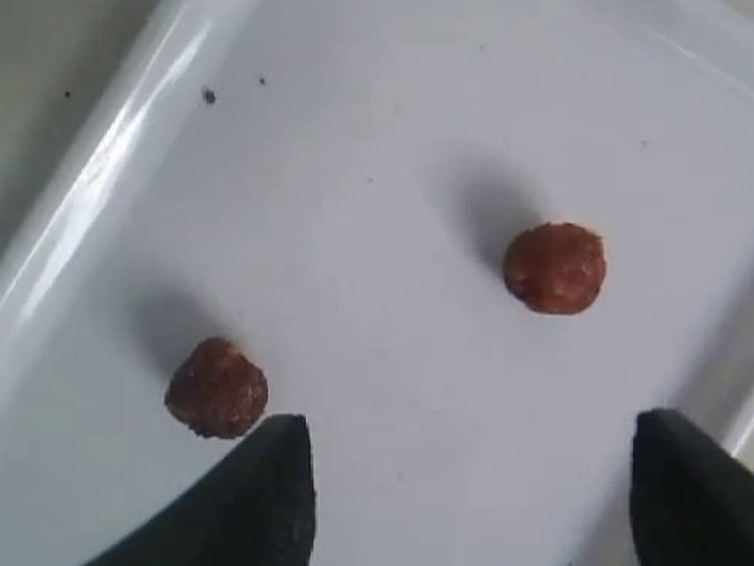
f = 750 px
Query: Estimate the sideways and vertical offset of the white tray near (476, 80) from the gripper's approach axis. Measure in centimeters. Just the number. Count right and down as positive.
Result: 0.3, -4.6
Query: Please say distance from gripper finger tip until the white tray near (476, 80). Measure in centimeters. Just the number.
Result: 12.5
